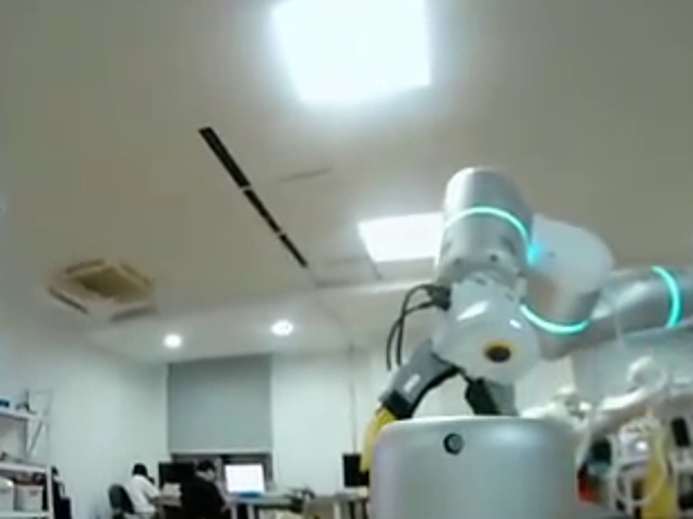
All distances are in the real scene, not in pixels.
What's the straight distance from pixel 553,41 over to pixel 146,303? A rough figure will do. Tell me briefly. Around 4.1 meters.
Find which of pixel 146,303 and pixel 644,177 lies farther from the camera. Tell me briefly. Pixel 146,303, I'd say.
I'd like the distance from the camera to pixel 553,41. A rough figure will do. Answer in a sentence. Pixel 553,41 sits about 1.8 meters away.
